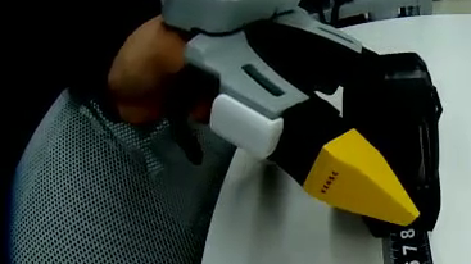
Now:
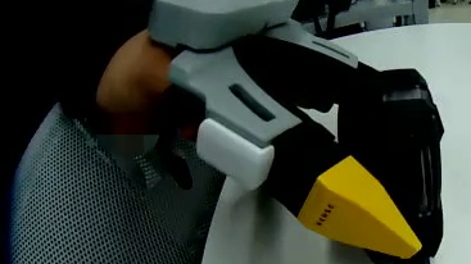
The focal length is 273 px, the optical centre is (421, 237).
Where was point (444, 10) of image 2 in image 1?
[449, 3]
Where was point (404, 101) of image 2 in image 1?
[405, 80]
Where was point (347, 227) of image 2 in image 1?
[349, 194]
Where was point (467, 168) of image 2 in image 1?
[467, 151]
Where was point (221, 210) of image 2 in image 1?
[226, 191]
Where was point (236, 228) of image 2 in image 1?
[241, 207]
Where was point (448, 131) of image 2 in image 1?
[447, 113]
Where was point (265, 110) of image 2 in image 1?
[275, 87]
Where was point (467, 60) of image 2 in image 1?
[470, 50]
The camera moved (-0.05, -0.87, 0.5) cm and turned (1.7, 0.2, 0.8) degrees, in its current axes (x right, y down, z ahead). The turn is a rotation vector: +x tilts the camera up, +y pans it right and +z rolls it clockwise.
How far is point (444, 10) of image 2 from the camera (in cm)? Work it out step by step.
Match in image 1: (449, 3)
Lens distortion: too large to triangulate
Depth ≈ 265.1 cm
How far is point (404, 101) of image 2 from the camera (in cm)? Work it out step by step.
Match in image 1: (405, 80)
Lens distortion: too large to triangulate
Depth ≈ 10.1 cm
